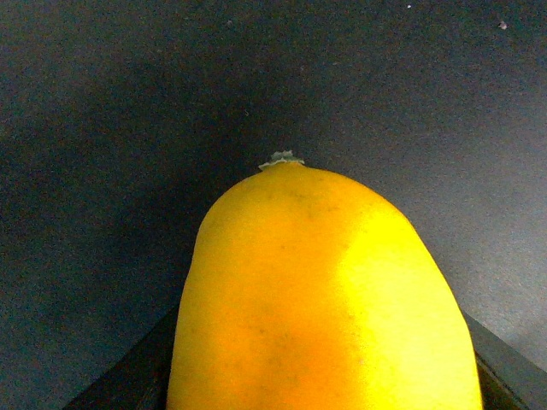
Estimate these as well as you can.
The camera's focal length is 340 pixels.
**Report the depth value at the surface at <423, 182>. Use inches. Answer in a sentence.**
The camera is 4.6 inches from the surface at <423, 182>.

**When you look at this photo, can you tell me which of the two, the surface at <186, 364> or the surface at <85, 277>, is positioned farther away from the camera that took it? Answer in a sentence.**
I think the surface at <85, 277>.

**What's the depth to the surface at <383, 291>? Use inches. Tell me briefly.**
Maybe 2.5 inches.

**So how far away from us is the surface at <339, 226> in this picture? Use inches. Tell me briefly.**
Roughly 2.6 inches from the viewpoint.

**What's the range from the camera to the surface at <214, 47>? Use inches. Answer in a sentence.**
I'd estimate 5.1 inches.

